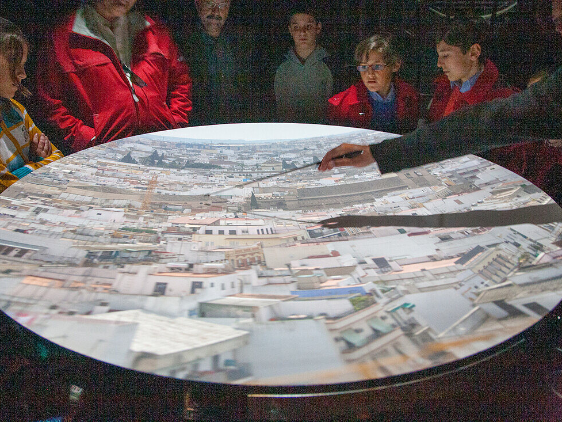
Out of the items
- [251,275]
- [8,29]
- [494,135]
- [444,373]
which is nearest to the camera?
[444,373]

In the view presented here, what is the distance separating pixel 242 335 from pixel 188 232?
2.01 ft

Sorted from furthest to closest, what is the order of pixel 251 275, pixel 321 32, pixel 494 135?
1. pixel 321 32
2. pixel 494 135
3. pixel 251 275

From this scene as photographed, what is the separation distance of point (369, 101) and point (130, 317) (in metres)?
2.33

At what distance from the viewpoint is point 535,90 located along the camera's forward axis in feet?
4.21

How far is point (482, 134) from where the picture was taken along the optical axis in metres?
1.39

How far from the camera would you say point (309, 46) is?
10.4 feet

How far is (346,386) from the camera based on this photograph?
726 mm

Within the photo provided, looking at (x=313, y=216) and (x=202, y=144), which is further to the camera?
(x=202, y=144)

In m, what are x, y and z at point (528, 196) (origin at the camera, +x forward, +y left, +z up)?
(1.50, -0.78, 0.05)

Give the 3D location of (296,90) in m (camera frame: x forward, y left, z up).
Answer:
(3.27, -0.11, 0.83)

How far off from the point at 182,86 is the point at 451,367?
2748mm

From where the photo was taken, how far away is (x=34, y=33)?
8.10 ft

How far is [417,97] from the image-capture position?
9.36 feet

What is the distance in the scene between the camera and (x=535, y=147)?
7.61 feet

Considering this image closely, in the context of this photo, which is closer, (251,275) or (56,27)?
(251,275)

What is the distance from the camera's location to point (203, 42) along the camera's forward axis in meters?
3.08

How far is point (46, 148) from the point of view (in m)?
2.35

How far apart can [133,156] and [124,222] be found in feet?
2.21

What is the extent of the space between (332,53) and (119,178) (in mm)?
1929

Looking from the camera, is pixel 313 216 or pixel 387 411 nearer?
pixel 387 411

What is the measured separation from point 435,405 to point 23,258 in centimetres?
119

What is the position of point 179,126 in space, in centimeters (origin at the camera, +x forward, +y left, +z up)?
(317, 68, 57)
